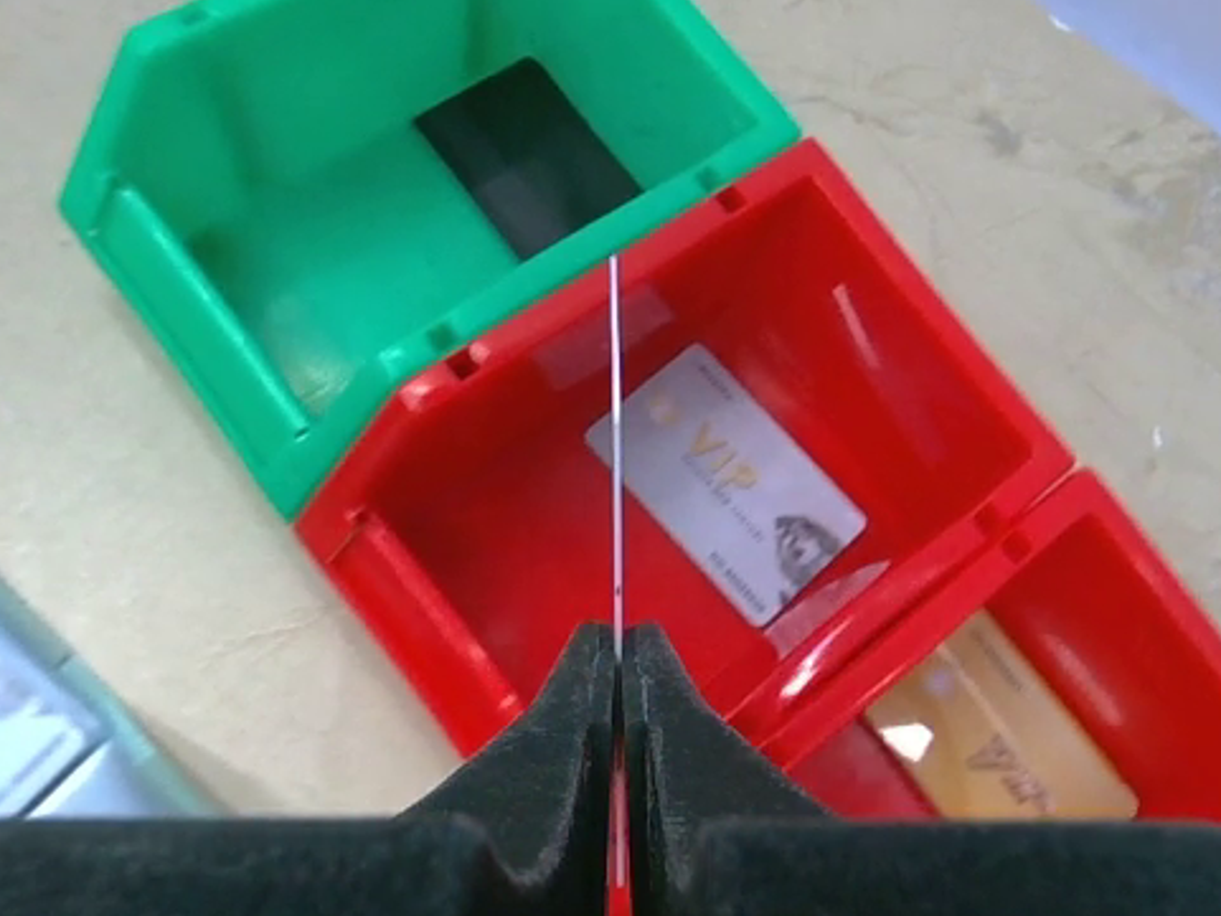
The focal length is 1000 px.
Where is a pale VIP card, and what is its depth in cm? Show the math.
Position in the image: (722, 485)
Edge pixels: (639, 389), (814, 577)
Span in the image = sqrt((814 - 639)^2 + (577 - 389)^2) = 257 px
Physical span: about 8.5 cm
Distance from the camera = focal length * physical span / span in the image = 1000 * 8.5 / 257 = 33.1 cm
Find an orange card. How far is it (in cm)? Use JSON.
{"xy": [991, 752], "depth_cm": 32.4}
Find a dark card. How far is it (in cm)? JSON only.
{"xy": [526, 156], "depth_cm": 34.9}
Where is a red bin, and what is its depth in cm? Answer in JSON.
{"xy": [486, 511], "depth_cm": 31.8}
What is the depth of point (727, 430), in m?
0.339
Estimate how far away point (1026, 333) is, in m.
0.374
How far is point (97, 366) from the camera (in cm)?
31.2
